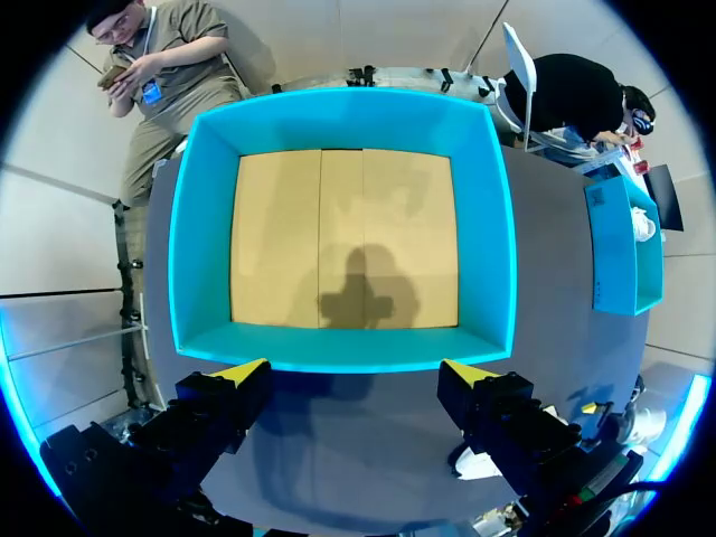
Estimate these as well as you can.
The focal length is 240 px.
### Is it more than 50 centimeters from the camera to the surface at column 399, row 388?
no

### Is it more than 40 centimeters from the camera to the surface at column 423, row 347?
no

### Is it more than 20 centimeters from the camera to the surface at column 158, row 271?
yes

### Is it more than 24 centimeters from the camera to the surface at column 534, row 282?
yes

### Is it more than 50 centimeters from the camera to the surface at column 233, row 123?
no

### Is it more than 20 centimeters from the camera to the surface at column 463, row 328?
yes

